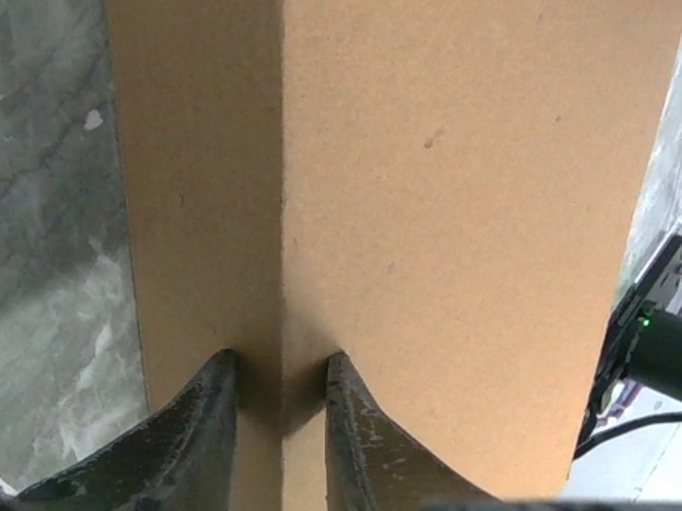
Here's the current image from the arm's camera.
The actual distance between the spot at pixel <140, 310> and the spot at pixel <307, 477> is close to sixty-three millimetres.
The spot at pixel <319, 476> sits one hundred forty-eight millimetres from the camera.
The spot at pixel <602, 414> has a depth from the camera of five hundred eighty-nine millimetres.
